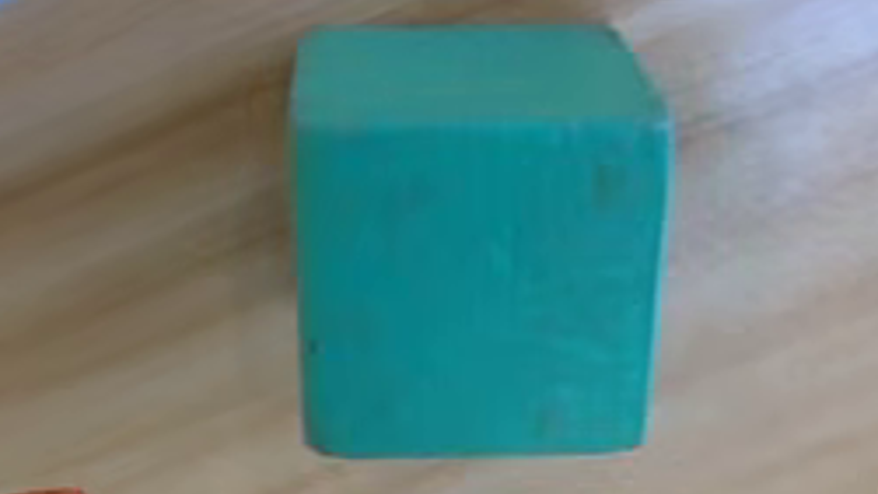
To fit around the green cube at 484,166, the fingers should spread 1.5 inches.
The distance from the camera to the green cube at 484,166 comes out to 5.6 inches.
